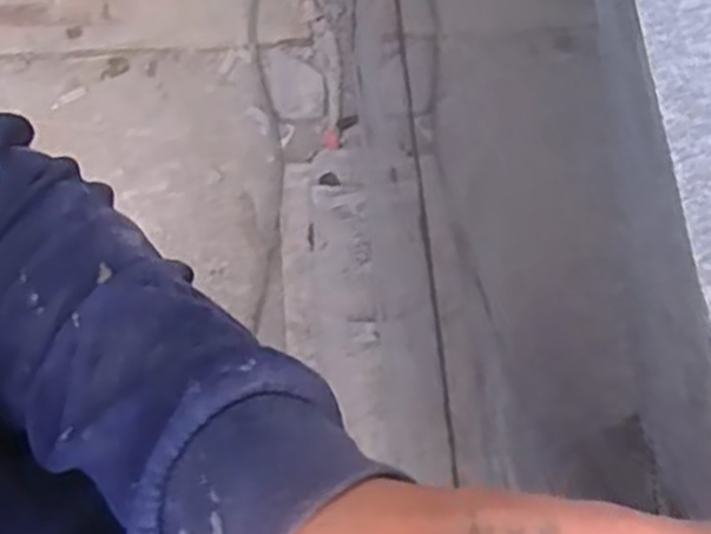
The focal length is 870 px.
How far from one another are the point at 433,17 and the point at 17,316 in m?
1.383

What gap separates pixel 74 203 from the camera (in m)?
0.316

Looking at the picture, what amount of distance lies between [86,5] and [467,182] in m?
0.787

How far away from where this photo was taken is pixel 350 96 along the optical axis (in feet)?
5.033

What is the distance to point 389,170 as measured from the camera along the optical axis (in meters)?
1.409

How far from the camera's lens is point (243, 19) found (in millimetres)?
1575

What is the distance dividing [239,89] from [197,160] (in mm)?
153

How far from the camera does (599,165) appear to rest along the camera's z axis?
1458 mm

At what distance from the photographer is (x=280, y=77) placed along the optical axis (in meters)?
1.556

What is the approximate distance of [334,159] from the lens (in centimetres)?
146.4

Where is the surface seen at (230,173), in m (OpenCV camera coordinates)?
(-0.223, -0.168, 1.534)

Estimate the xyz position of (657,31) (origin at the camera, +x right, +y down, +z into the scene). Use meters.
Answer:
(0.099, -0.078, 0.279)

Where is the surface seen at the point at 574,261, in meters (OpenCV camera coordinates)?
(0.368, -0.013, 1.454)

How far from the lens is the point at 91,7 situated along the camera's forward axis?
5.232 ft

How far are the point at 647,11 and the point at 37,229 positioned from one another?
0.221 meters

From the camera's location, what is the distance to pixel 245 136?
1545 mm
